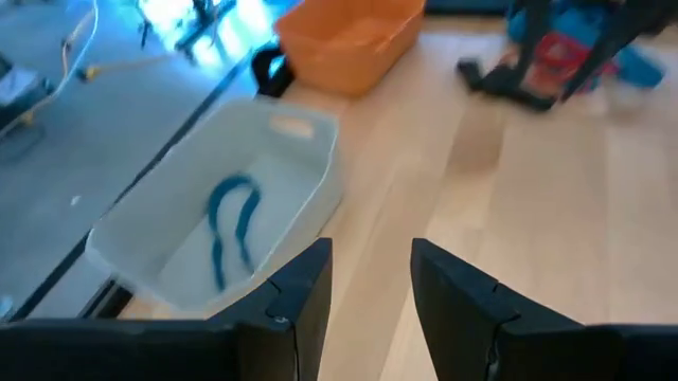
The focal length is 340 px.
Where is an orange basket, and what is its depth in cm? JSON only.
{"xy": [363, 25], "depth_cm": 53.7}
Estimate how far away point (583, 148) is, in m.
0.33
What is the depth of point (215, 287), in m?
0.30
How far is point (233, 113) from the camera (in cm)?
34.8
